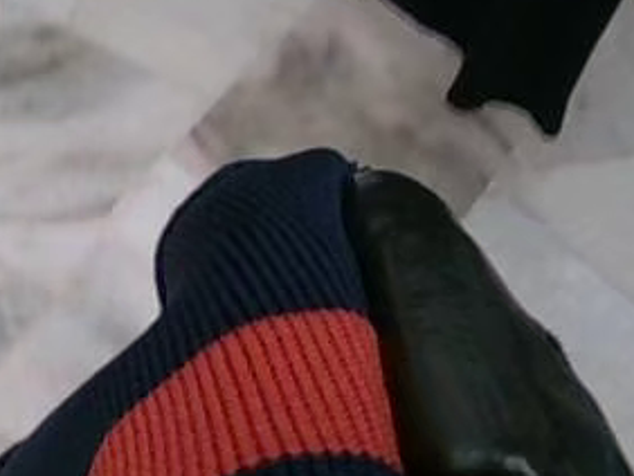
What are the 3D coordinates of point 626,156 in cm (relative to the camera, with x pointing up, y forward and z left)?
(9.0, 104.8, -33.3)

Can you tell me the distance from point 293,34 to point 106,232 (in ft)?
1.181

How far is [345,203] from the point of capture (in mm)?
80

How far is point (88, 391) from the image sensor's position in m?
0.072

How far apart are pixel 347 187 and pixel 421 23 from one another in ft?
2.927

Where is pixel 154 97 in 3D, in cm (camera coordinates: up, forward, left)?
(16.2, 102.8, 18.9)

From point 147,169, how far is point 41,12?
0.947ft

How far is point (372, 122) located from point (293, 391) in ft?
3.235

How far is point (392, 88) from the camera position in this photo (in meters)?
1.070

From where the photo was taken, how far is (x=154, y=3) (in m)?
1.120

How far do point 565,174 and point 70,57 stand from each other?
1.896 ft

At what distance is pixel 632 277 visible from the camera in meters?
0.957

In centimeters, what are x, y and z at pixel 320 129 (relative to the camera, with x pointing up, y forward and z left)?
(12.2, 102.5, -0.1)

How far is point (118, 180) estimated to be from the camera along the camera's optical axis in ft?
3.132

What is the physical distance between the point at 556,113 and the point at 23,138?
1.824 ft

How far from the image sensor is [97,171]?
959 mm

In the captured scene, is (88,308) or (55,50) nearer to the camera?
(88,308)

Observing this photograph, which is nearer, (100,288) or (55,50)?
(100,288)

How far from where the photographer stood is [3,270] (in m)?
0.877

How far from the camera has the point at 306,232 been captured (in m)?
0.072
